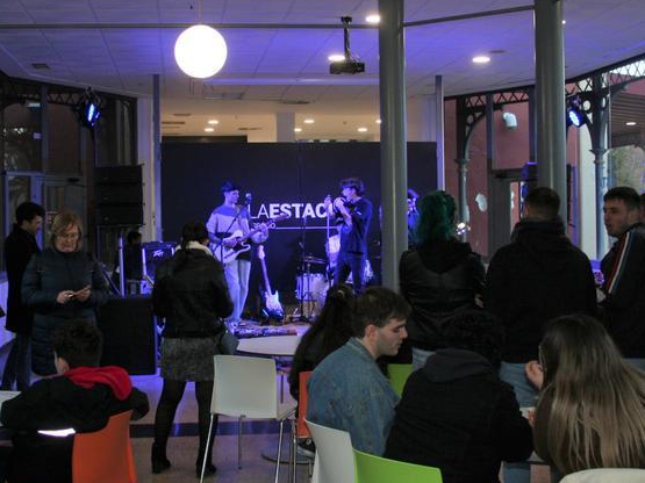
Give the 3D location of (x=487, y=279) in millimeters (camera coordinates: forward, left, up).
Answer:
(4371, -774, -177)

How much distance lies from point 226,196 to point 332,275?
1975 millimetres

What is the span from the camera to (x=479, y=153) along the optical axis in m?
17.2

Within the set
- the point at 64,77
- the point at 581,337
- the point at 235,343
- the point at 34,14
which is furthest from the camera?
the point at 64,77

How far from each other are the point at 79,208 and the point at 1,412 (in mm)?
12496

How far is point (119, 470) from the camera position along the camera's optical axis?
3.78 metres

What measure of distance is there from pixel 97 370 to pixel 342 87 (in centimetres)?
1225

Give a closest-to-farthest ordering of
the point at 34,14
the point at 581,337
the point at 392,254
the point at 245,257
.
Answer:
the point at 581,337
the point at 392,254
the point at 34,14
the point at 245,257

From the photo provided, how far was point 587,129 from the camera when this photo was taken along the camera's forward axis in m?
15.3

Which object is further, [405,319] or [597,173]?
[597,173]

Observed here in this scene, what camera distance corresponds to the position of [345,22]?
1010cm

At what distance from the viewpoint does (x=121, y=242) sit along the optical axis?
36.3 feet

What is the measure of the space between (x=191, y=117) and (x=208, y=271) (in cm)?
1524

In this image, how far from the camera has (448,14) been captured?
10189mm

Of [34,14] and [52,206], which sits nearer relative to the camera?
[34,14]

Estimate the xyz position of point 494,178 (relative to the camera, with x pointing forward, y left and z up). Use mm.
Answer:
(16966, -3137, 1160)

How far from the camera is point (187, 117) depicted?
20359mm

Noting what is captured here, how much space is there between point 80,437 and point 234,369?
171cm

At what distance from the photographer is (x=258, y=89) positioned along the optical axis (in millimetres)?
15854

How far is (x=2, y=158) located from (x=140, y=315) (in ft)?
21.0

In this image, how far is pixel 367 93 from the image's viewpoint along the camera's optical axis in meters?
16.5

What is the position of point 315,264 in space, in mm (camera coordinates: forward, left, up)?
(14123, 109, -347)

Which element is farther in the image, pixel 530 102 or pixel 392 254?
pixel 530 102
